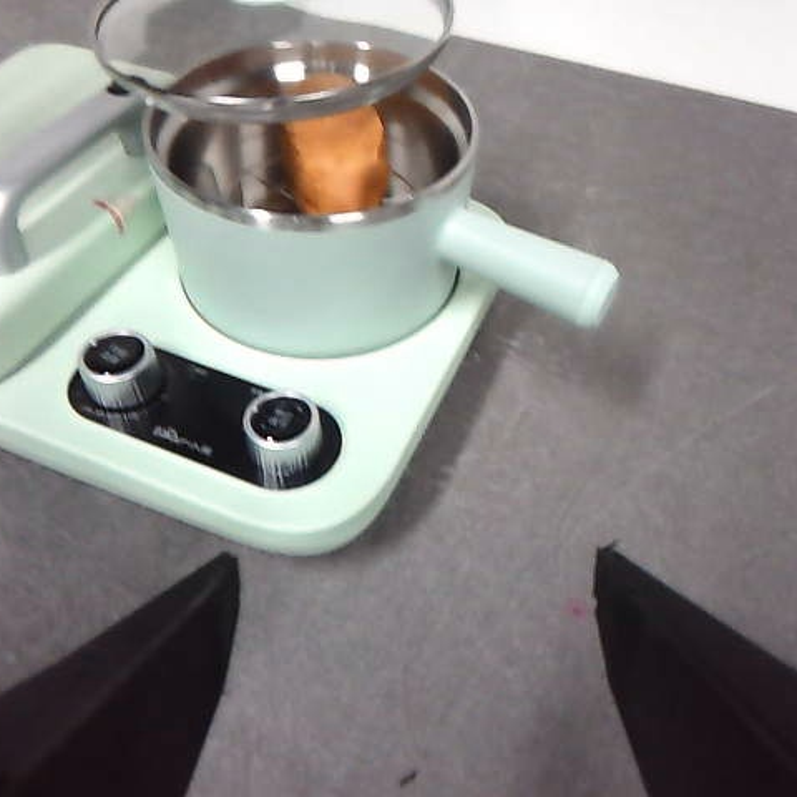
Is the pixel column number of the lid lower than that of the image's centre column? yes
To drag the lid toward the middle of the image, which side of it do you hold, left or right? right
